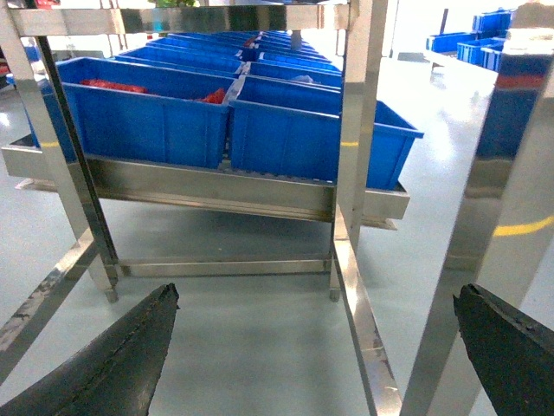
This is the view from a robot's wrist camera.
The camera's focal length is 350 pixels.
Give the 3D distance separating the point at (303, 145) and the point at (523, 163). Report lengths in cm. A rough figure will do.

70 centimeters

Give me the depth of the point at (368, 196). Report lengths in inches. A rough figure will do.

34 inches

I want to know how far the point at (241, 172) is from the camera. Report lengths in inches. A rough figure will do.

34 inches

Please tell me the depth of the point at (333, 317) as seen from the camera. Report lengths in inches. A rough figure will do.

34 inches

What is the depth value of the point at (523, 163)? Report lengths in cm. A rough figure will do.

18 centimeters

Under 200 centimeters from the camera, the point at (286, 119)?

Yes

